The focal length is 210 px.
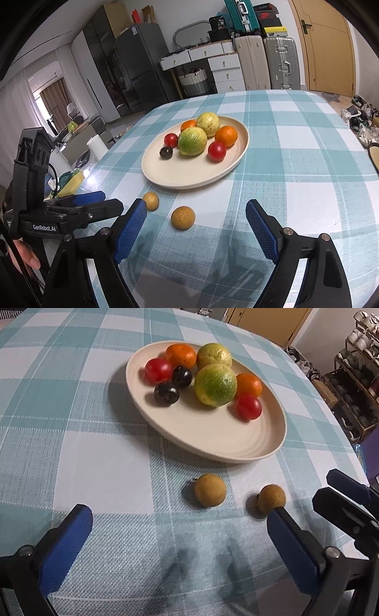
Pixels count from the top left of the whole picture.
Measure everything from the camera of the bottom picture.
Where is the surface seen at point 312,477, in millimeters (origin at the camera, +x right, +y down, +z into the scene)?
(187, 27, 281)

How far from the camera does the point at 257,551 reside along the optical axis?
0.622 feet

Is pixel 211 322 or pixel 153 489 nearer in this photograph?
pixel 153 489

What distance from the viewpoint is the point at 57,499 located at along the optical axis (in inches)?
5.86

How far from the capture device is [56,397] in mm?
200

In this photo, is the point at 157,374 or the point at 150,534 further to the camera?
the point at 157,374

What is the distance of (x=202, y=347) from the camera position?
0.278 meters

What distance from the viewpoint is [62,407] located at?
0.642ft

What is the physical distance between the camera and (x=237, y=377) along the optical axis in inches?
11.34

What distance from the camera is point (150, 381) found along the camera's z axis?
255 mm

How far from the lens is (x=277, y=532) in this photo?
0.114m

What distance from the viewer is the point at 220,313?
5.218ft

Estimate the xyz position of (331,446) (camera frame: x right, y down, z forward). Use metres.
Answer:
(0.294, -0.027, 0.359)

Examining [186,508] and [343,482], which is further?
[343,482]

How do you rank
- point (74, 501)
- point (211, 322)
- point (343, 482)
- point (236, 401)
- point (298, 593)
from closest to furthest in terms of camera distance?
point (74, 501) < point (298, 593) < point (343, 482) < point (236, 401) < point (211, 322)

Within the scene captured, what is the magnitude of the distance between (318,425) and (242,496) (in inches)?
11.71

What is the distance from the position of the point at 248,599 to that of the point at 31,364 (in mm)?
387

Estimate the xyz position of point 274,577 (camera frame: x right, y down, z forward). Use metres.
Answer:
(0.088, 0.120, 0.180)

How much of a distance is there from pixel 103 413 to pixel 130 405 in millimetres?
34

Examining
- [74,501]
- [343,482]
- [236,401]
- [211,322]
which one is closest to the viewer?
[74,501]

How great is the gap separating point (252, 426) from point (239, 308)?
249.8 centimetres

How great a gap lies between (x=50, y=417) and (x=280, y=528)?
9.03 inches

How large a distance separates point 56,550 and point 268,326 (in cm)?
299.5
